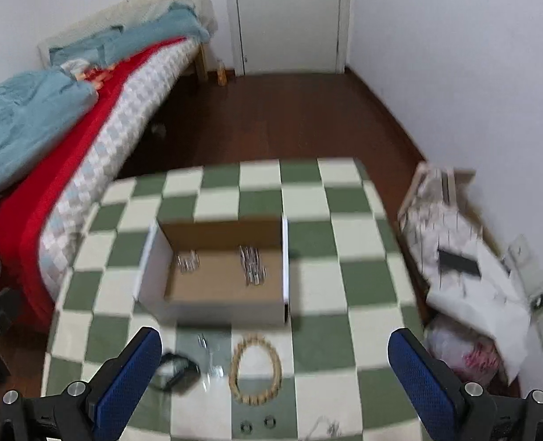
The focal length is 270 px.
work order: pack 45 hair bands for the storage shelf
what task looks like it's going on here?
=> it looks like small items on the table are being sorted into an open box.
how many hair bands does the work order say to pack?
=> the work order says to pack 45 hair bands.
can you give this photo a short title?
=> gripper over a checkered tabletop
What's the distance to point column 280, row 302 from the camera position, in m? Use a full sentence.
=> From the viewpoint of this photo, point column 280, row 302 is 0.273 meters away.
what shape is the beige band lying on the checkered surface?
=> a rounded loop
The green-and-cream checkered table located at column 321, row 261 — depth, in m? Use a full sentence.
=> Measured from the camera, the green-and-cream checkered table located at column 321, row 261 is 0.381 meters away.
